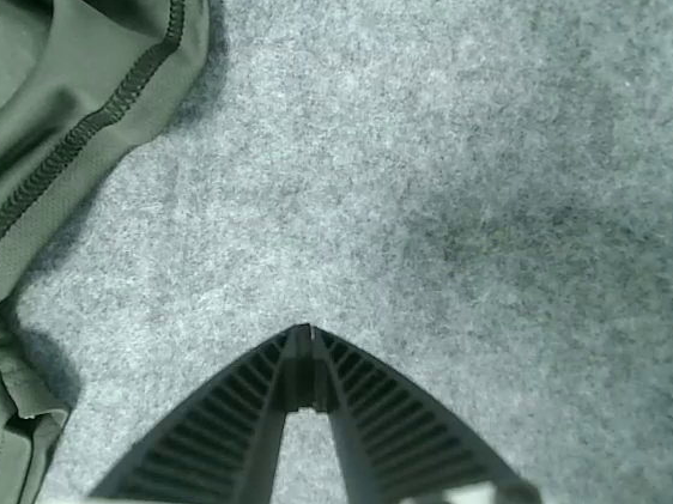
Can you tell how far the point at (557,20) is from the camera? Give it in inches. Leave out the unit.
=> 6.9
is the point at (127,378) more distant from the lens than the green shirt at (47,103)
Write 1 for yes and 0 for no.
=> 1
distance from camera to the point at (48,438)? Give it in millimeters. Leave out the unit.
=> 197
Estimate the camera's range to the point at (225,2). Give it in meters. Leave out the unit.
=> 0.186
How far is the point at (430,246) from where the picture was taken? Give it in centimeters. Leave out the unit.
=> 18.4
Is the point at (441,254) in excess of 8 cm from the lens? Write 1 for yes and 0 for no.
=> 1
